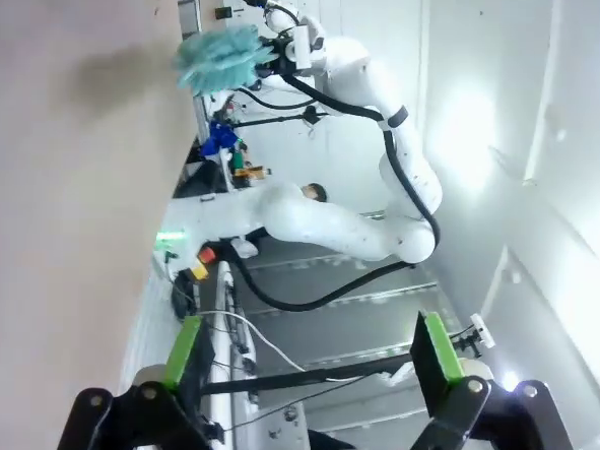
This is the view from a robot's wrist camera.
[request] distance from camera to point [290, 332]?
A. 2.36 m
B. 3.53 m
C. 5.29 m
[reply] B. 3.53 m
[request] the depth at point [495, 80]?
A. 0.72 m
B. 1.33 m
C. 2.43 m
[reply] C. 2.43 m
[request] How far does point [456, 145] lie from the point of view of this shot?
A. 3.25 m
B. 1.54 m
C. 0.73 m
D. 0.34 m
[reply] A. 3.25 m
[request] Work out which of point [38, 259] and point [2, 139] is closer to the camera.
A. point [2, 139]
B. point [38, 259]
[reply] A. point [2, 139]
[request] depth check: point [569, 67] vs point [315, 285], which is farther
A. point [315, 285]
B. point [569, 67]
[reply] A. point [315, 285]
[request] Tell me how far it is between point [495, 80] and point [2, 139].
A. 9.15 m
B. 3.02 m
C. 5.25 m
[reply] B. 3.02 m
